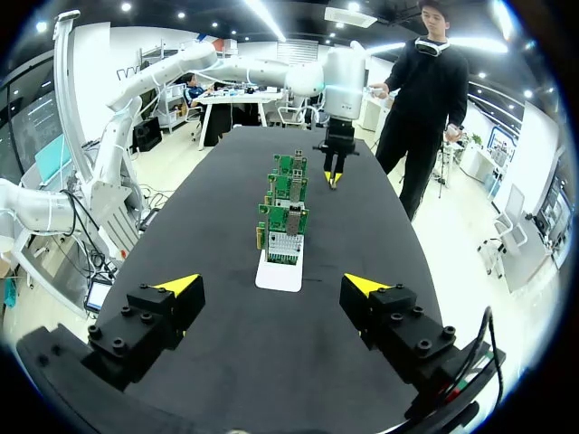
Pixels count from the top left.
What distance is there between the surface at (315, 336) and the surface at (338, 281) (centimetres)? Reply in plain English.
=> Measured point to point, the surface at (315, 336) and the surface at (338, 281) are 11 cm apart.
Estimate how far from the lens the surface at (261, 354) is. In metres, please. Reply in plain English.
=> From the viewpoint of this photo, the surface at (261, 354) is 0.22 m away.
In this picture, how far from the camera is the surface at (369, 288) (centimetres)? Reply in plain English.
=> Looking through the camera, the surface at (369, 288) is about 8 cm away.
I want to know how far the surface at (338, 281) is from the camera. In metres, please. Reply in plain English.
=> Looking through the camera, the surface at (338, 281) is about 0.32 m away.
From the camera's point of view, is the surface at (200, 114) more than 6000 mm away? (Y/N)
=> N
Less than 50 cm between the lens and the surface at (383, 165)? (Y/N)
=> N
